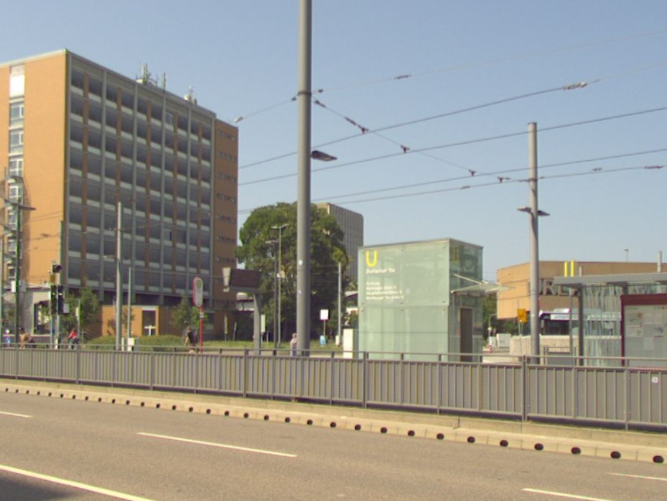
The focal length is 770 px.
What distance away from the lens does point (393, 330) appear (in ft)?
83.9

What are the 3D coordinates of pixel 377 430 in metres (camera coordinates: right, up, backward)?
(0.68, -2.72, -11.91)

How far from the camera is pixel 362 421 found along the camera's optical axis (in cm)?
1262

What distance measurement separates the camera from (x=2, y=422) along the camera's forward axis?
12.3 metres

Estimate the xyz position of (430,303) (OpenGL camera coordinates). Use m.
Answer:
(3.09, -1.67, -24.95)

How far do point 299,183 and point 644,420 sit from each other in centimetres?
709

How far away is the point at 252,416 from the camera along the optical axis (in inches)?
533

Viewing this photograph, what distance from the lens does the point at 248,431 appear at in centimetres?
1193

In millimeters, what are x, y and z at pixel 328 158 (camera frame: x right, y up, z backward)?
(-116, 1689, -14801)

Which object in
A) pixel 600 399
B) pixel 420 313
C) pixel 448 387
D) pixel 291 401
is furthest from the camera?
pixel 420 313

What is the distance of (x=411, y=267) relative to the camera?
2546 cm

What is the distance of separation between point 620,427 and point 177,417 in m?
7.64

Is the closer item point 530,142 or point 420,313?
point 530,142

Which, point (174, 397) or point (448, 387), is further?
point (174, 397)

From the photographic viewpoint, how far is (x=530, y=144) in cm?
2284

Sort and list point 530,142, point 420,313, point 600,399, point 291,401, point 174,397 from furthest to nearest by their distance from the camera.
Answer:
point 420,313 > point 530,142 > point 174,397 > point 291,401 > point 600,399

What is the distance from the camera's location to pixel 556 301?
2623 inches

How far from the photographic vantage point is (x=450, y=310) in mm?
24737

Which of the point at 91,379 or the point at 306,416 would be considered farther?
the point at 91,379

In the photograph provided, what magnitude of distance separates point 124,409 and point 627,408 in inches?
387

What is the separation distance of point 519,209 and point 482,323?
6.00m

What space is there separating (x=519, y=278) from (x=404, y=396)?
59514 millimetres

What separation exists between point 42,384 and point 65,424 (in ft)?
25.1
